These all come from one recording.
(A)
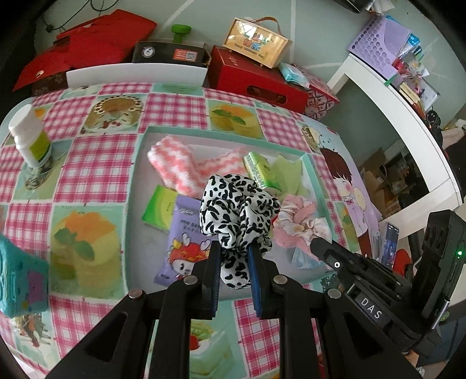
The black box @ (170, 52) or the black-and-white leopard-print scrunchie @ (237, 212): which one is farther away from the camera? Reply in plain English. As for the black box @ (170, 52) and the black-and-white leopard-print scrunchie @ (237, 212), the farther away is the black box.
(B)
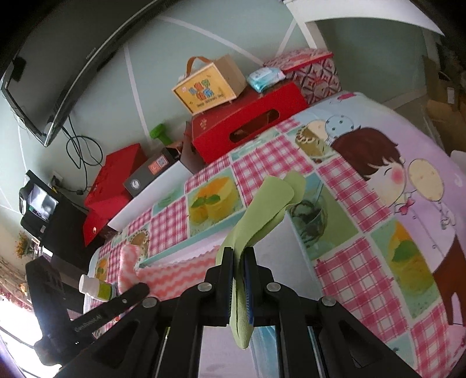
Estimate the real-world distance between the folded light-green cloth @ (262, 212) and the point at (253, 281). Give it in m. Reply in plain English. In the real scene, the folded light-green cloth @ (262, 212) and the point at (253, 281) are separated by 0.052 m, point to point.
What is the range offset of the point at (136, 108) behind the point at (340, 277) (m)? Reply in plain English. The additional distance from the camera to the point at (136, 108), beyond the point at (340, 277), is 0.399 m.
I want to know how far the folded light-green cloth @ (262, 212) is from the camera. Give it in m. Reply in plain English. The camera depth at the folded light-green cloth @ (262, 212) is 0.121 m.
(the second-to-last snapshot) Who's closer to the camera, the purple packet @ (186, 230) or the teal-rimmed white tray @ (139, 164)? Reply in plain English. Depth-wise, of the purple packet @ (186, 230) and the teal-rimmed white tray @ (139, 164), the nearer is the purple packet.
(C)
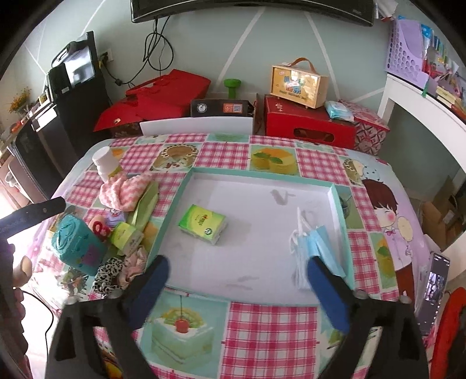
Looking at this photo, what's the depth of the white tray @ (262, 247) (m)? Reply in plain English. In camera coordinates, the white tray @ (262, 247) has a depth of 0.267 m.
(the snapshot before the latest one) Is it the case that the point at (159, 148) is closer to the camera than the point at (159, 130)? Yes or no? No.
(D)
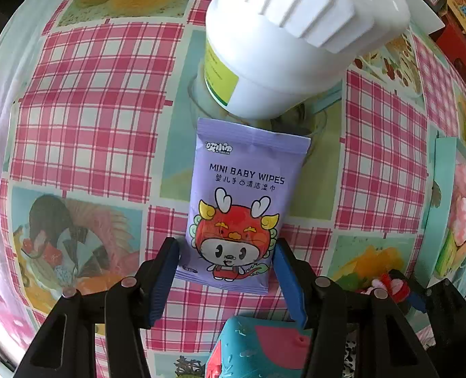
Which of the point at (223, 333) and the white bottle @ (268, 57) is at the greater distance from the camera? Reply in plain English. Ranking the point at (223, 333) and the white bottle @ (268, 57) by depth, the farther comes out as the point at (223, 333).
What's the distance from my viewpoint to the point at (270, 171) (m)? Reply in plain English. The estimated depth of the point at (270, 171) from the camera is 0.107 m.
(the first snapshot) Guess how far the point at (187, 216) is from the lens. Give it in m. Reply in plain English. Measured from the camera, the point at (187, 216) is 0.175 m away.
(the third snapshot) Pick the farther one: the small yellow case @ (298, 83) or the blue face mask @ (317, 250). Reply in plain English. Of the small yellow case @ (298, 83) and the blue face mask @ (317, 250), the more distant from the viewpoint is the small yellow case.
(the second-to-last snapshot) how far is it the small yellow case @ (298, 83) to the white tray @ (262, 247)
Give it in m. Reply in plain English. The small yellow case @ (298, 83) and the white tray @ (262, 247) sit about 0.582 m from each other.
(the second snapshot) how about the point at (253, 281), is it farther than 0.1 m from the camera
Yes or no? No.
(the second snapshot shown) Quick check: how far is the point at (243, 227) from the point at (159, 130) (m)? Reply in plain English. The real-world distance between the point at (243, 227) and the point at (159, 130) is approximately 0.642 m.
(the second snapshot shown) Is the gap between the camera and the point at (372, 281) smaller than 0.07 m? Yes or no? No.
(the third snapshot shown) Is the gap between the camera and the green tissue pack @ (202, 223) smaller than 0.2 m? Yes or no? No.
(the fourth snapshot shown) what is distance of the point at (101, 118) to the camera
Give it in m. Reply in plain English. The point at (101, 118) is at a depth of 0.104 m.
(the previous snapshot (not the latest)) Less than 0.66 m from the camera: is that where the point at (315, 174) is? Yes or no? Yes.
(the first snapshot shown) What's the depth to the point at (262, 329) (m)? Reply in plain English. The depth of the point at (262, 329) is 0.181 m.
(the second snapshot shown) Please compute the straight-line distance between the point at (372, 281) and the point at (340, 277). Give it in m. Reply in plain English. Straight-line distance, the point at (372, 281) to the point at (340, 277): 0.039 m.
